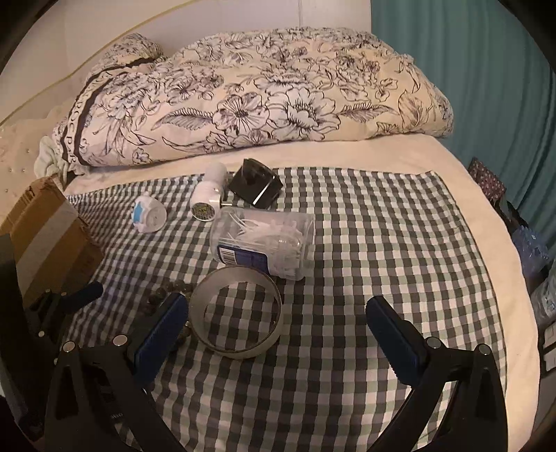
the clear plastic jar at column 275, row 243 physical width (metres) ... 0.05
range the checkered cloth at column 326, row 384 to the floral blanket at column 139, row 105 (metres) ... 0.57
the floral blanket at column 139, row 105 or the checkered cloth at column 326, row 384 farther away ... floral blanket
